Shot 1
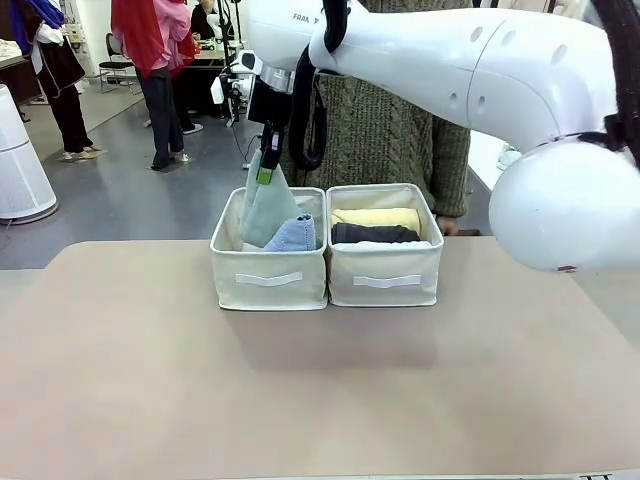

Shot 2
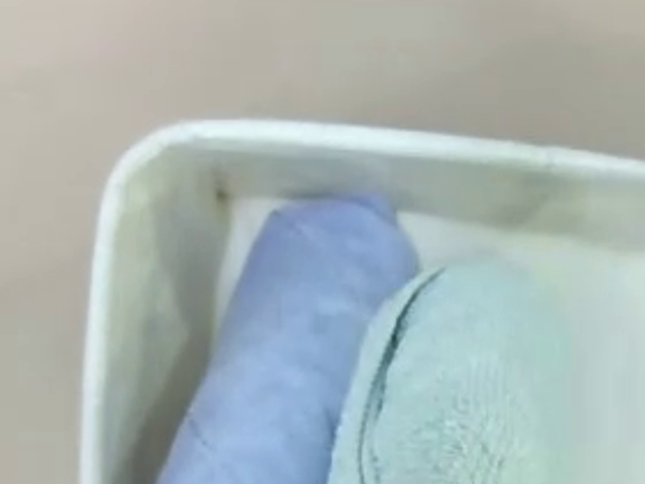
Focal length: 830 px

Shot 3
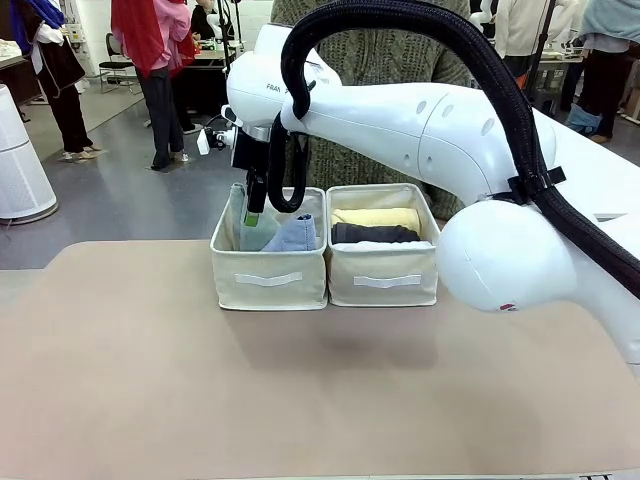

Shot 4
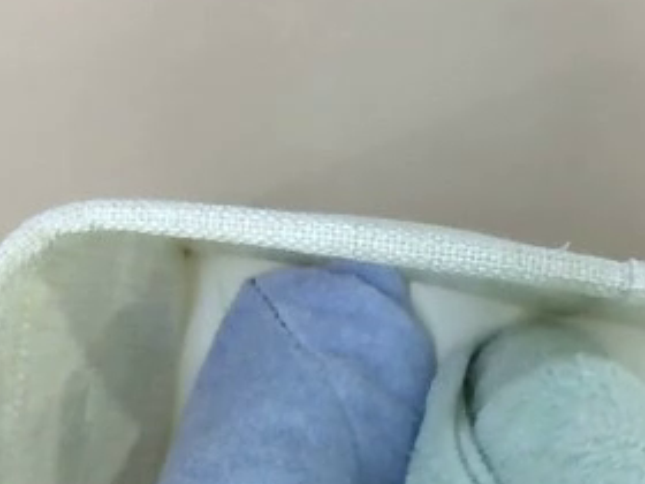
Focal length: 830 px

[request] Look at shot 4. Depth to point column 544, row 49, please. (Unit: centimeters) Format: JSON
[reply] {"value_cm": 29.8}
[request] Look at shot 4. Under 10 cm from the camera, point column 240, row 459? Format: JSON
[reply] {"value": false}
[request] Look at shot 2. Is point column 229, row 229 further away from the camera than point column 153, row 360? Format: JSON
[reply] {"value": true}
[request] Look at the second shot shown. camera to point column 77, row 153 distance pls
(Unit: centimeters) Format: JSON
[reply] {"value_cm": 40.5}
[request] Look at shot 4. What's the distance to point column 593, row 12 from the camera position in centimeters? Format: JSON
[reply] {"value_cm": 29.6}
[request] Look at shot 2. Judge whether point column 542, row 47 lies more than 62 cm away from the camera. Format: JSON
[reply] {"value": false}
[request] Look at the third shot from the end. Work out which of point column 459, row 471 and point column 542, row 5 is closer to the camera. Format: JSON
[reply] {"value": "point column 459, row 471"}
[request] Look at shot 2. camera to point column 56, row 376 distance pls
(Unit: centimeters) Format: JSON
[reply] {"value_cm": 39.9}
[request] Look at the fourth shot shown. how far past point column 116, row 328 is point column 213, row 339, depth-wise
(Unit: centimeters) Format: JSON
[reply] {"value_cm": 5.5}
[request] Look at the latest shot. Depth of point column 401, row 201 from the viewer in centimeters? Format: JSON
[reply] {"value_cm": 30.2}
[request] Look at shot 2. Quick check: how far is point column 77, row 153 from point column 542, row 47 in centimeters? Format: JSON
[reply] {"value_cm": 23.2}
